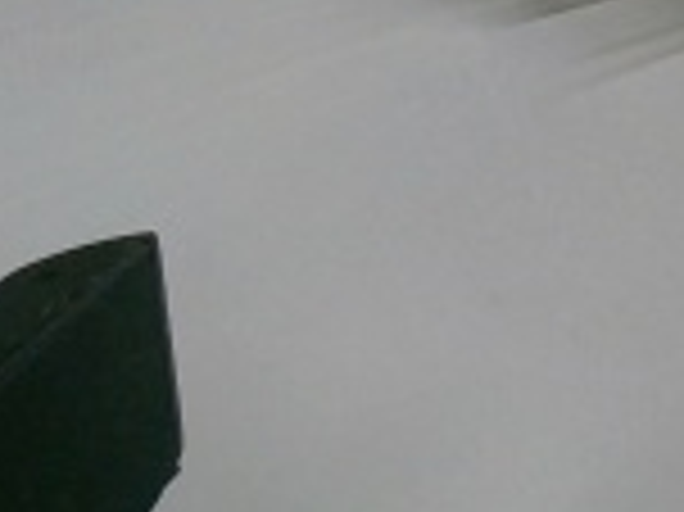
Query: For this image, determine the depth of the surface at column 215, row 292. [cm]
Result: Close to 22.7cm.
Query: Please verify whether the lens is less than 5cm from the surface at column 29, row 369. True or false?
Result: false
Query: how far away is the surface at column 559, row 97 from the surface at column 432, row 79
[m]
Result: Around 0.043m, point to point.
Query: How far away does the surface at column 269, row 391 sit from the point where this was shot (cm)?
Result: Its depth is about 20.9cm.
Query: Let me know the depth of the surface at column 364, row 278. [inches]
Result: 9.3in.
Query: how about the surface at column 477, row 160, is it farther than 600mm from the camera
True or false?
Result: false
